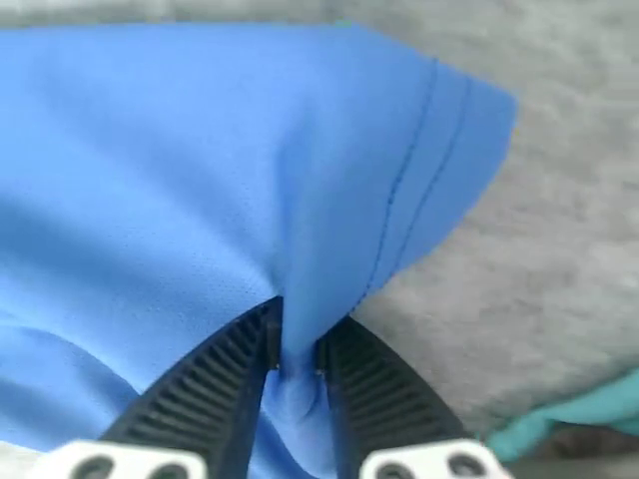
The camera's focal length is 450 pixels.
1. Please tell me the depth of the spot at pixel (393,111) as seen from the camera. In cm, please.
Maybe 10.8 cm.
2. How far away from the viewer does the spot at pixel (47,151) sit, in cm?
11.5 cm, roughly.
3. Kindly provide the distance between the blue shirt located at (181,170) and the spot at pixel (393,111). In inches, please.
That's roughly 2.2 in.
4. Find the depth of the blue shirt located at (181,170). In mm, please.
The depth is 117 mm.
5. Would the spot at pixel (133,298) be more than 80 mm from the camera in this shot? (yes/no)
Yes
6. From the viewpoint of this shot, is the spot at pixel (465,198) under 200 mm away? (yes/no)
Yes
